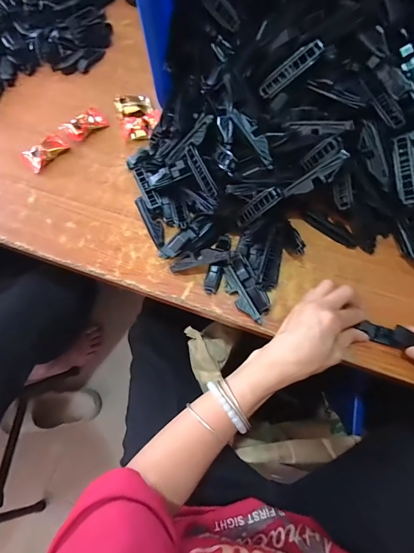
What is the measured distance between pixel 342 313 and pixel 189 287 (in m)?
0.178

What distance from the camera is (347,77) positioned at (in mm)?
362

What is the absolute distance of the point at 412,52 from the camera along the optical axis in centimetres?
33.3

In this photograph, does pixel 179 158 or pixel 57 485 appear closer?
pixel 179 158

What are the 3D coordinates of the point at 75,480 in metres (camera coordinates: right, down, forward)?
(-0.381, 0.589, 0.902)

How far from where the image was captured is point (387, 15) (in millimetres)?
328

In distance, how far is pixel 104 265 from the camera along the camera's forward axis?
40.6 cm

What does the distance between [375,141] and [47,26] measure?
0.548m

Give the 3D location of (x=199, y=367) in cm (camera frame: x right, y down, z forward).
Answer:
(-1.2, 15.5, 53.3)

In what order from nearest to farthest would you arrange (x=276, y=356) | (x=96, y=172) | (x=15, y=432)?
(x=276, y=356) → (x=96, y=172) → (x=15, y=432)

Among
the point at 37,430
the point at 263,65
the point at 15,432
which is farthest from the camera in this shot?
the point at 37,430

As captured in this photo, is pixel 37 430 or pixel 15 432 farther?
pixel 37 430

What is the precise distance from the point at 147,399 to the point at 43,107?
0.489 meters

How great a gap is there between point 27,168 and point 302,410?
69.8cm

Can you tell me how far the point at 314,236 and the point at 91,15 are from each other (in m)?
0.526

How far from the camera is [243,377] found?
0.326m

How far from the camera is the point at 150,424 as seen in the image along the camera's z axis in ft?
1.554

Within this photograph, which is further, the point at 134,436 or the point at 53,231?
the point at 134,436

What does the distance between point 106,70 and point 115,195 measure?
24.0 cm

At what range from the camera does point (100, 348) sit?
957 millimetres

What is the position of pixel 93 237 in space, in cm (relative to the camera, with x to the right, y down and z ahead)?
(-15.3, -5.3, 42.1)

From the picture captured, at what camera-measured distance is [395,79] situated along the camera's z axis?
0.342m

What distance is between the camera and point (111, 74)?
1.681ft
